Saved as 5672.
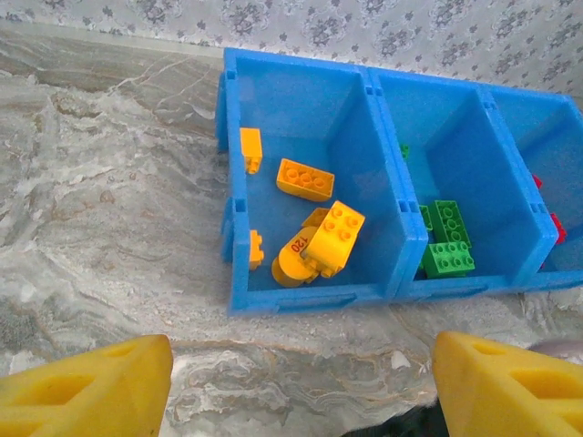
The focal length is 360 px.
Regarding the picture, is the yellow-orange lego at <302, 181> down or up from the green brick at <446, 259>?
up
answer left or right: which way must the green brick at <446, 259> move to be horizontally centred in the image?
left
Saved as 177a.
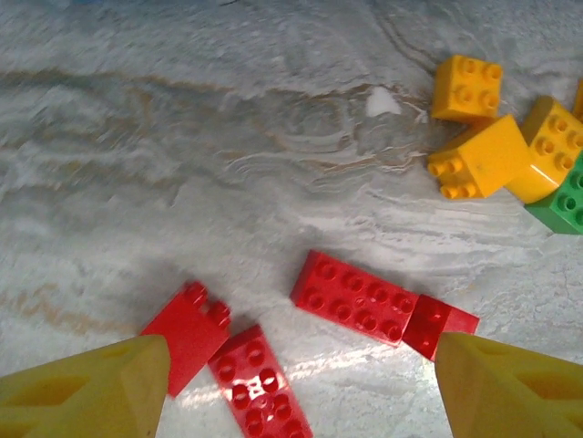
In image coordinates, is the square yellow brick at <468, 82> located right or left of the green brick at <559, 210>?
left
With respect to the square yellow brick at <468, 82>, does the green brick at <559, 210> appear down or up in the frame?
down
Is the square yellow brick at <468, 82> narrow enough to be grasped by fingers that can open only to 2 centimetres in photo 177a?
no
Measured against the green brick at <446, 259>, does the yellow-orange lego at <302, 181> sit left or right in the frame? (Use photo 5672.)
left
